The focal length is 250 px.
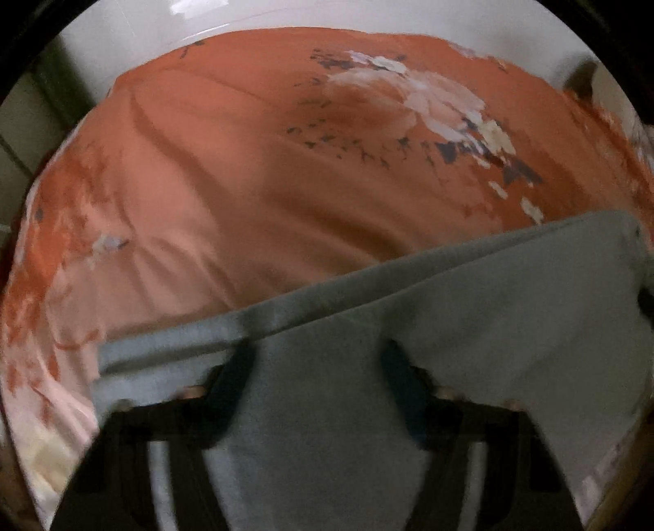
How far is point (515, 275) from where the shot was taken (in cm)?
12.0

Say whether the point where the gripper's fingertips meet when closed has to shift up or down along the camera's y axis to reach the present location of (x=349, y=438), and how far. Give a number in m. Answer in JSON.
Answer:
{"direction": "down", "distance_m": 0.036}

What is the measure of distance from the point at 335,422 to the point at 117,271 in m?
0.17

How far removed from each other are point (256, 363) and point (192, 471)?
0.207 ft

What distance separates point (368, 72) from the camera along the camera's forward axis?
22.6 cm

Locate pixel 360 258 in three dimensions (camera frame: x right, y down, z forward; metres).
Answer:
(0.024, -0.012, 0.140)

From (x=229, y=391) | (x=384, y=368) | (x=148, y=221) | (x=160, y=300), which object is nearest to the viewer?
(x=229, y=391)

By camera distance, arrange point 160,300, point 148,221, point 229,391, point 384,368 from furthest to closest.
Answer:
1. point 148,221
2. point 160,300
3. point 384,368
4. point 229,391

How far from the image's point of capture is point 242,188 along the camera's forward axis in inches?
6.43

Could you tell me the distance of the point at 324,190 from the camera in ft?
0.52

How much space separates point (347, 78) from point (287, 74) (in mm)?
68

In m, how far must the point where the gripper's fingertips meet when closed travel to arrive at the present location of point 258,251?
0.06

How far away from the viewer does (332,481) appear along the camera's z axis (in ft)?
0.29

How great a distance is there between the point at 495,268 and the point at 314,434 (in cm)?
13.2

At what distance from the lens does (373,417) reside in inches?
3.94

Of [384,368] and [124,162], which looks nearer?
[384,368]

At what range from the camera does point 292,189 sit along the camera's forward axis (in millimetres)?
161

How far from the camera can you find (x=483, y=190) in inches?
6.42

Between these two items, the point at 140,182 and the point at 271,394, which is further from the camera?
the point at 140,182

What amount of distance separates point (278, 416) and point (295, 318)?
4.7 cm

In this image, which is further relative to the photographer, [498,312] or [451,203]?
[451,203]

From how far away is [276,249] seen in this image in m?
0.14

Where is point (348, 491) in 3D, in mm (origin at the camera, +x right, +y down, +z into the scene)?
(14, 98, 87)

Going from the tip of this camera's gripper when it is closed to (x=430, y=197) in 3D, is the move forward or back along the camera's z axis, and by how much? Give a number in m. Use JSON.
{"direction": "forward", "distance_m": 0.031}

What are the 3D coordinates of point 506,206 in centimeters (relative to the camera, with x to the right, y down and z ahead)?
(15.3, -6.0, 15.7)

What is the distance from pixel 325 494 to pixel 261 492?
0.03 meters

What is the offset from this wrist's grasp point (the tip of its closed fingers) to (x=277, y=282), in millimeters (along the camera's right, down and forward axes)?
(-21, -34, 5)
